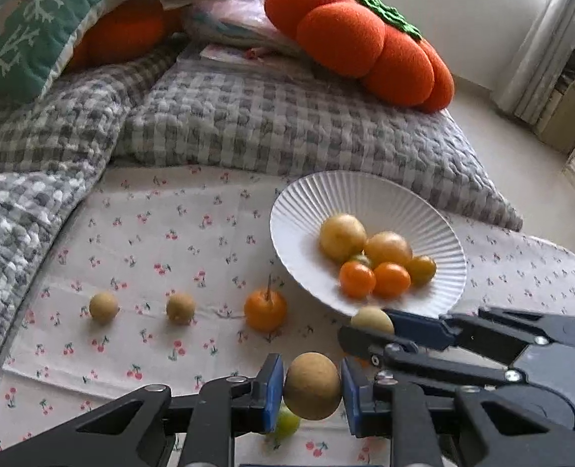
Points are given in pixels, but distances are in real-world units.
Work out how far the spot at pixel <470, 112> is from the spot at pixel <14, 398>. Approx. 2334 millimetres.
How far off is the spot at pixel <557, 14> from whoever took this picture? Approx. 1490 millimetres.
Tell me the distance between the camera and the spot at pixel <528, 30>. Approx. 1809 millimetres.
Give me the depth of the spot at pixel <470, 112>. Approx. 1957 millimetres.
